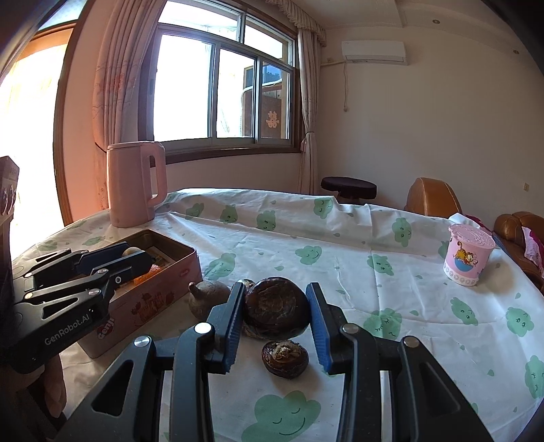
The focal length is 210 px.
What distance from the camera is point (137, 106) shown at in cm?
84.9

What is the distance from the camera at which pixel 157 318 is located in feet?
0.665

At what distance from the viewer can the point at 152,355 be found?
0.199 feet

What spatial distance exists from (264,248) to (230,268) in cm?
8.3

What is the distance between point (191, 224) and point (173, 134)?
1137 mm

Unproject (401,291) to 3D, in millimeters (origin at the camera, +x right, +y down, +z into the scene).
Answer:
(180, 82, 249)

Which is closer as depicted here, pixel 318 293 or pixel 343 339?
pixel 343 339

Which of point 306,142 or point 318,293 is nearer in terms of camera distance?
point 318,293

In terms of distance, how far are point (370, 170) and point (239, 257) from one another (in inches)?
91.40

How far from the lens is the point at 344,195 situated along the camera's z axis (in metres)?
1.973

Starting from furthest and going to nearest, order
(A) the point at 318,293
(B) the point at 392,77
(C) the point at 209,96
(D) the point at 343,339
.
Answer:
(B) the point at 392,77 > (C) the point at 209,96 > (A) the point at 318,293 > (D) the point at 343,339

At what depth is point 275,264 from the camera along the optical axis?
0.319 metres

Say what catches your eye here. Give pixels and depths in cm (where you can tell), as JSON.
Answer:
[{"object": "brown bulb-shaped fruit", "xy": [207, 299], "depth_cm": 19.2}, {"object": "dark water chestnut", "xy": [276, 311]}, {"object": "pink cartoon cup", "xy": [468, 257]}]

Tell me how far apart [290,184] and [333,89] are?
138.3cm

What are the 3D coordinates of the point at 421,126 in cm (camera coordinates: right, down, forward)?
(161.6, -117.6, 163.8)

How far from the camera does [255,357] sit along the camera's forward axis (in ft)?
0.561

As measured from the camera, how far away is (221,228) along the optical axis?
0.431m

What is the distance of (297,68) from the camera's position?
1856mm
